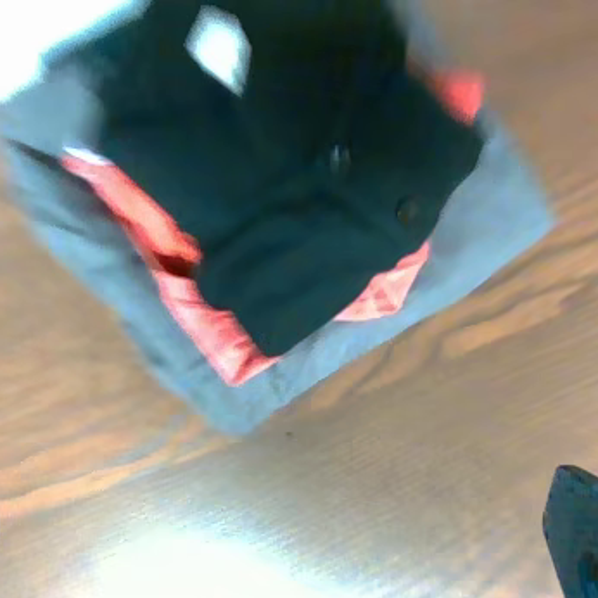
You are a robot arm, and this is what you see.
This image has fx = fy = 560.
Seen from the hand camera, aiming at the black fabric at pixel column 282, row 166 calls for a shift up.
The off-center distance of the black fabric at pixel column 282, row 166 from the gripper centerline is 0.8 centimetres right.
